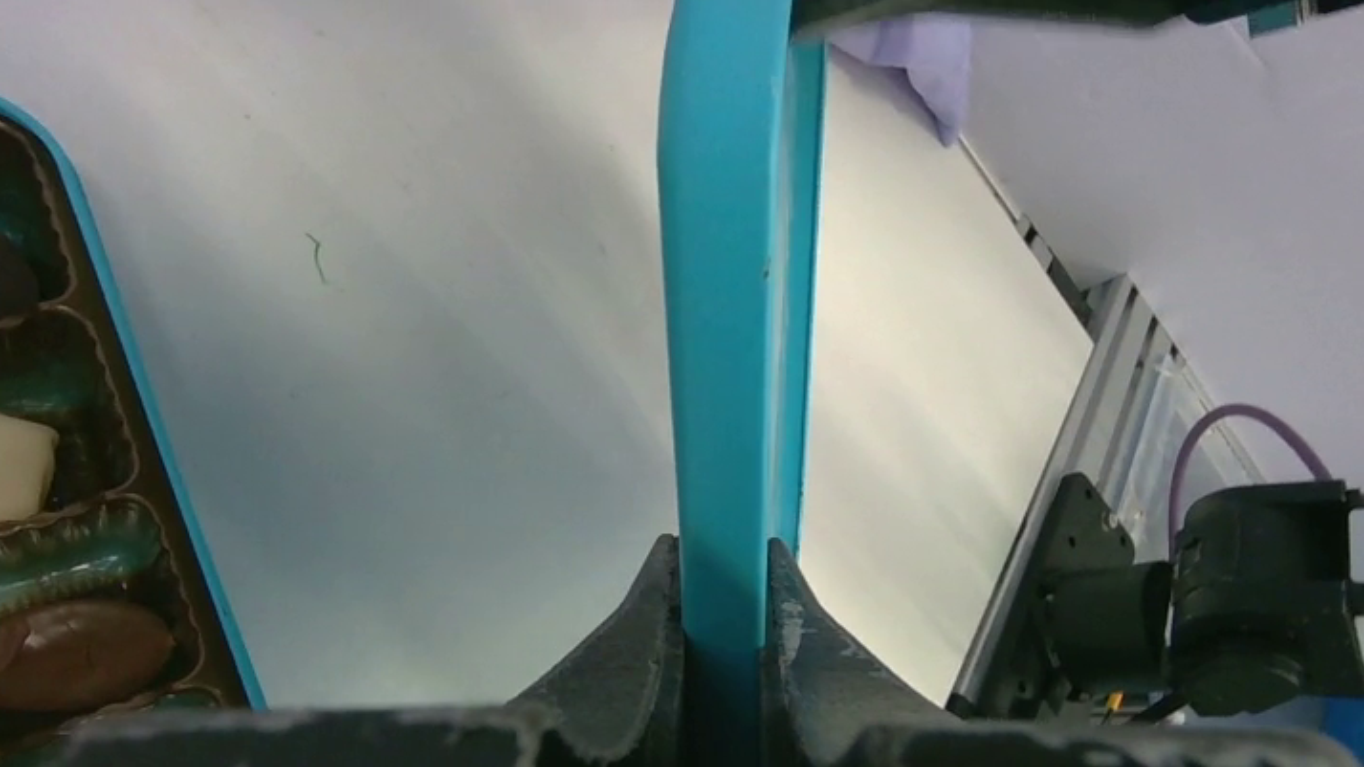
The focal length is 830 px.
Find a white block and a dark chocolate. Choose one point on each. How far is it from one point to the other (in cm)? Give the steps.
White block: at (6, 444), depth ≈ 18.0 cm
Dark chocolate: at (73, 655), depth ≈ 18.1 cm
Difference in the image plane ≈ 4.8 cm
Depth difference = 18.1 - 18.0 = 0.1 cm
Distance = √(difference in the image plane² + depth difference²) = √(4.8² + 0.1²) = 4.8 cm
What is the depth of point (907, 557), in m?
0.39
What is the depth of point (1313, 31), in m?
0.47
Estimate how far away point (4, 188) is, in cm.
18.2
